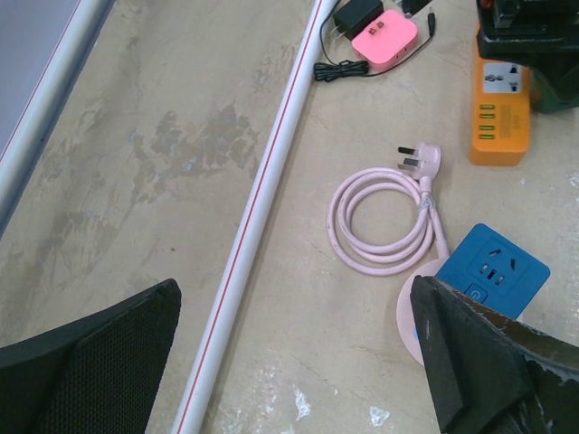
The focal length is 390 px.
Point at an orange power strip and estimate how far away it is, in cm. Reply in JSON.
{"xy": [501, 77], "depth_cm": 37.0}
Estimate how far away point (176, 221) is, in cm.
44.9
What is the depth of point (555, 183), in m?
0.361
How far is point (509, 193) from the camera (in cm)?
36.8
